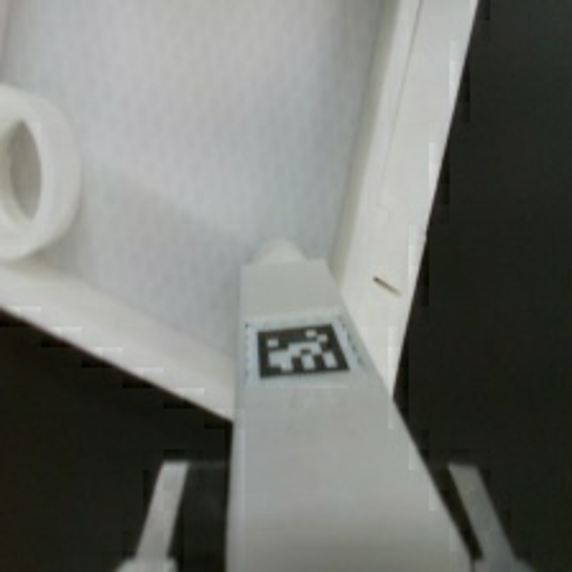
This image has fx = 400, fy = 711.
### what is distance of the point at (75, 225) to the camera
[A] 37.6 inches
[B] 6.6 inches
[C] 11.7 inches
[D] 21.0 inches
B

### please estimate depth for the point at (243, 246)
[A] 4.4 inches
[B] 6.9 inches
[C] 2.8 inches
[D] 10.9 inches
B

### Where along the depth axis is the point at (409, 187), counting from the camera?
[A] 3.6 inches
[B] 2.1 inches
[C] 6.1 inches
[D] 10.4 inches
C

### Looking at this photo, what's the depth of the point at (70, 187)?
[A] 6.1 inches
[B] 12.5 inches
A

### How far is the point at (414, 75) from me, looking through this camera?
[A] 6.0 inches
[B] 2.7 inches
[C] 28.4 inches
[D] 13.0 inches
A

